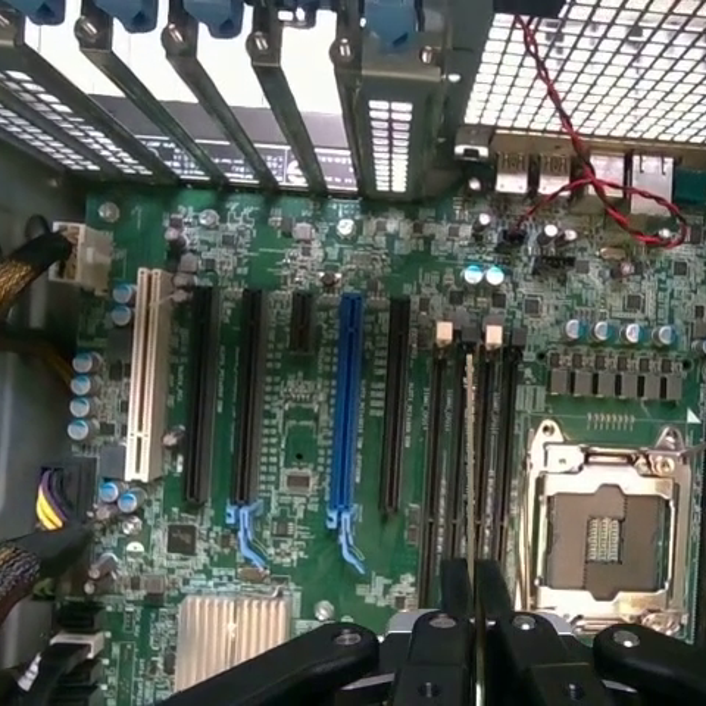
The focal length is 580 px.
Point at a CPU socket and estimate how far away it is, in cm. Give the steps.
Location: (606, 530)
Edges: (521, 524), (688, 532)
Apparent size = sqrt((688 - 521)^2 + (532 - 524)^2) = 167 px
Actual size ≈ 7.6 cm
Distance from the camera = focal length * actual size / apparent size = 580 * 7.6 / 167 = 26.4 cm
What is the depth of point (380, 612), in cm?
25.0
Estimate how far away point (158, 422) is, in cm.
23.7
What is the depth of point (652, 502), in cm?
25.6
